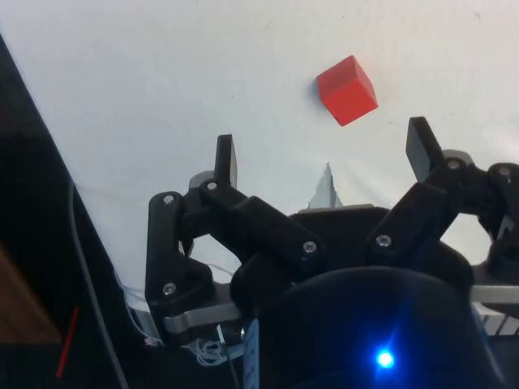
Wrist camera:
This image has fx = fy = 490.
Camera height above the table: 52.5 centimetres
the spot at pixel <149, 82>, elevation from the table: 0.0 centimetres
